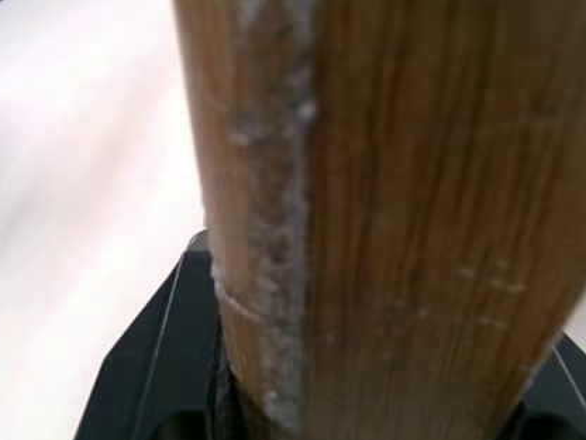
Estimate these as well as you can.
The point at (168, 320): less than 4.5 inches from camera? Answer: yes
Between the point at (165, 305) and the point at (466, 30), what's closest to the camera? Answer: point at (466, 30)
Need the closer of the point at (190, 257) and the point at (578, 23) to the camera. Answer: point at (578, 23)
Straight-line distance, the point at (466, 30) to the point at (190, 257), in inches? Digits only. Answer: 2.0
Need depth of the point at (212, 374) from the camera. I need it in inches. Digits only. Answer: 2.4
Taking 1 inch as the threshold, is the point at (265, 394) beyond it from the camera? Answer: yes
